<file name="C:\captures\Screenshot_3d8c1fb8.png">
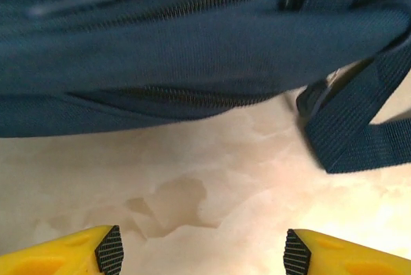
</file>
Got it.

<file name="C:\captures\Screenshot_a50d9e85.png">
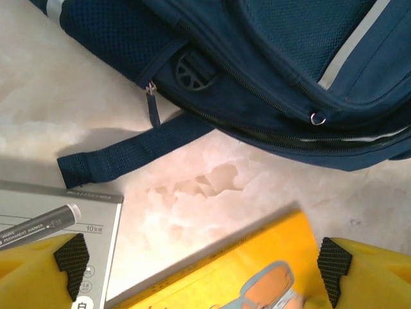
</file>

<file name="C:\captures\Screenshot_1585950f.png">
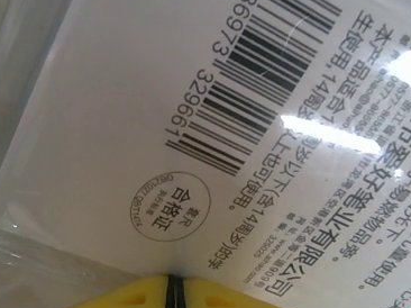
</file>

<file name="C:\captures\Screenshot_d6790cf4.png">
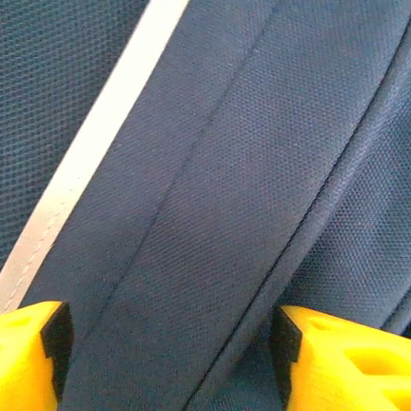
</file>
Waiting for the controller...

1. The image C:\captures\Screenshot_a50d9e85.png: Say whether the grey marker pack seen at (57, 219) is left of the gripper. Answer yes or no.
yes
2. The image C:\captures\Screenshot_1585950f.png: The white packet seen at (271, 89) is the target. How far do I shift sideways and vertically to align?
right: 2 cm, up: 4 cm
